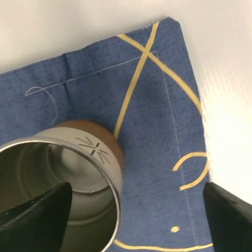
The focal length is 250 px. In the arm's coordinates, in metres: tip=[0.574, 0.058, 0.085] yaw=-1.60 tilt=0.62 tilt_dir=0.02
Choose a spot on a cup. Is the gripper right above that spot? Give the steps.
Cup: pixel (88, 169)
Going straight down, the gripper lands at: (140, 160)
Error right in the image ≈ -0.044 m
Error up in the image ≈ -0.009 m
Image right, in the arm's axes = (cos(yaw), sin(yaw)) = (cos(-1.60), sin(-1.60)) = (-0.029, -1.000)
Image up, in the arm's axes = (-sin(yaw), cos(yaw)) = (1.000, -0.029)
Move = error right × image right + error up × image up = -0.044 × (-0.029, -1.000) + (-0.009) × (1.000, -0.029) = (-0.008, 0.044) m
Goal = tip + move = (0.574, 0.058) + (-0.008, 0.044) = (0.566, 0.102) m
Length of the move = √((-0.008)² + 0.044²) = 0.045 m
Lined up (within 0.02 m)? 0.045 ≥ 0.02, so no
